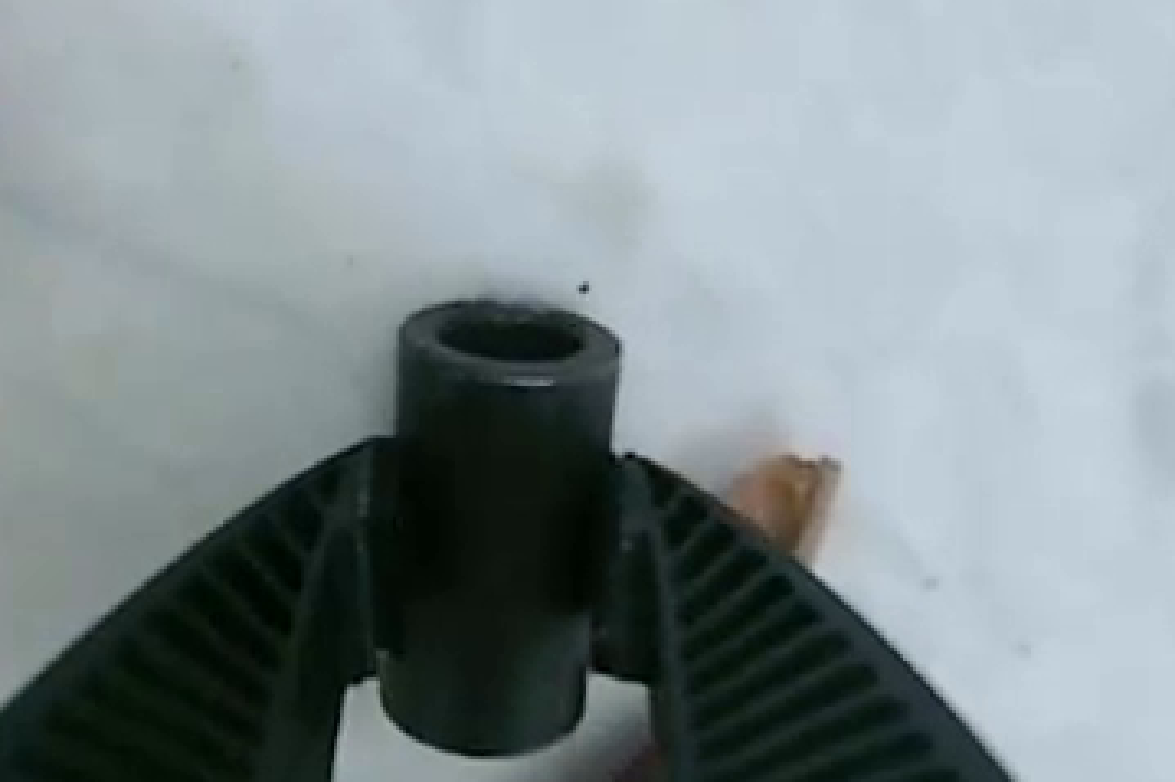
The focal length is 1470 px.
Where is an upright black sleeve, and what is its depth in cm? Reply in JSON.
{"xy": [508, 381], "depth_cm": 12.4}
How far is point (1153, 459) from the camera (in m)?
0.15
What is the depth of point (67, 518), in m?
0.16
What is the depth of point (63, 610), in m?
0.16
